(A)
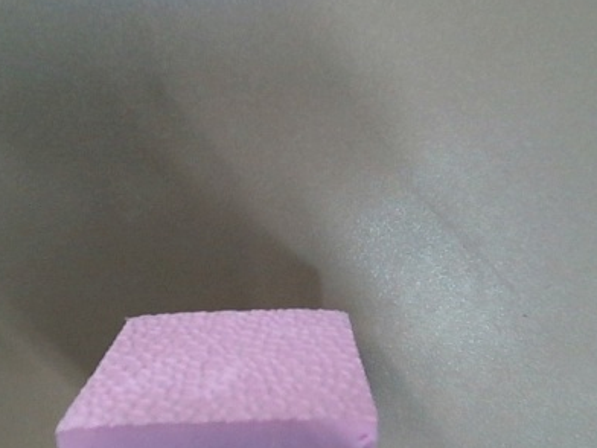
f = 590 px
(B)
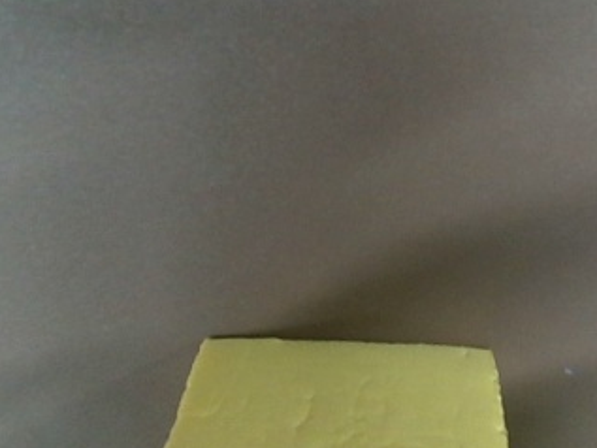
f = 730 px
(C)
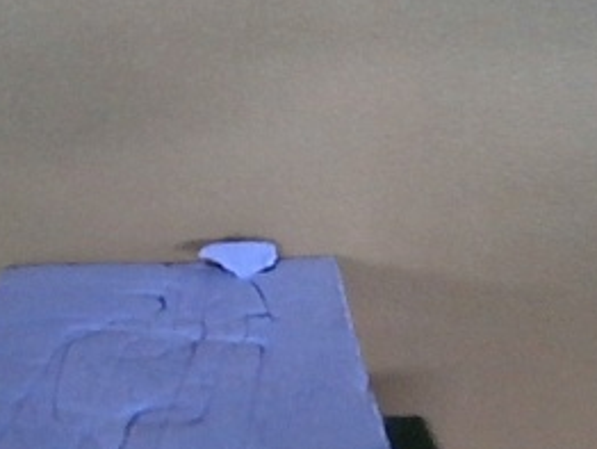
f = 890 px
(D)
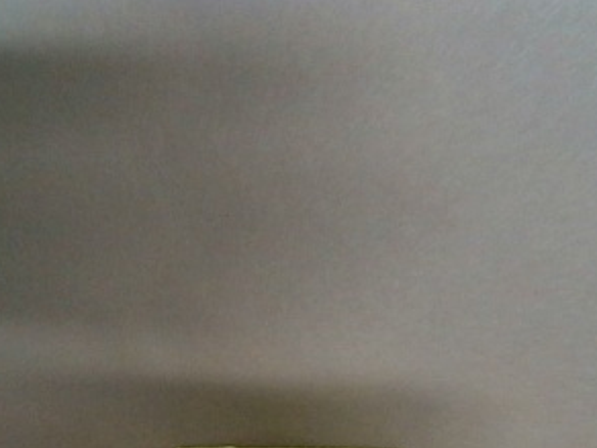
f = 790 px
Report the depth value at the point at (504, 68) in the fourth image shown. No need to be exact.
about 18 cm

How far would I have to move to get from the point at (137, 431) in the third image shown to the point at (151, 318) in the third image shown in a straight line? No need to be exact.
about 3 cm

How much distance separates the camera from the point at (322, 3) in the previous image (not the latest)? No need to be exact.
about 15 cm

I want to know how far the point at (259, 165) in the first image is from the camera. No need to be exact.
about 19 cm

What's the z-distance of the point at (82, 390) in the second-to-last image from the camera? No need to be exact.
about 13 cm

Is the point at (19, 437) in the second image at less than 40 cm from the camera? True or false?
true

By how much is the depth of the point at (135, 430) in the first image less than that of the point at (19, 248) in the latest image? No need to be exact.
10 cm

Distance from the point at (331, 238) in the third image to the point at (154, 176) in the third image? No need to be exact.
about 3 cm

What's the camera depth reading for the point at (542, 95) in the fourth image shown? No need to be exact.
about 18 cm

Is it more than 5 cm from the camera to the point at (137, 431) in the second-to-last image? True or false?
true

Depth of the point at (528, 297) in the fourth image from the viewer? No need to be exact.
about 19 cm

